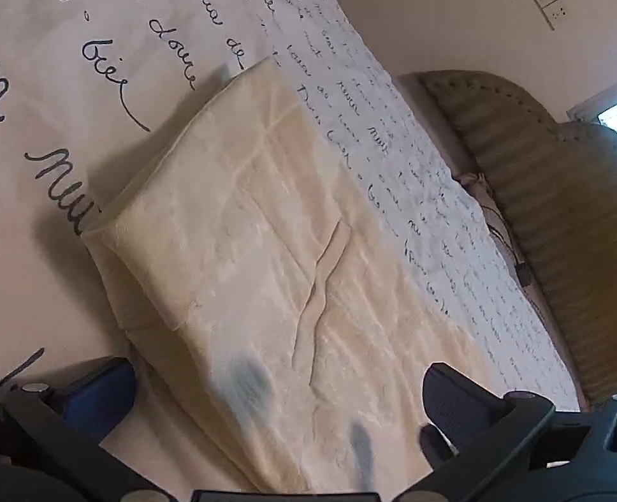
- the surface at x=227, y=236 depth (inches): 8
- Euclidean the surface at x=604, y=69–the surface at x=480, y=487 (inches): 68
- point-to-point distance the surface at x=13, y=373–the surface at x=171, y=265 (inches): 2
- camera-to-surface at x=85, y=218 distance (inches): 6
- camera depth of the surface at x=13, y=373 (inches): 4
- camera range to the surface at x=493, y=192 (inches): 62
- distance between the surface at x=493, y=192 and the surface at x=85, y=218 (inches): 63
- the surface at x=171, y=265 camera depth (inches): 6
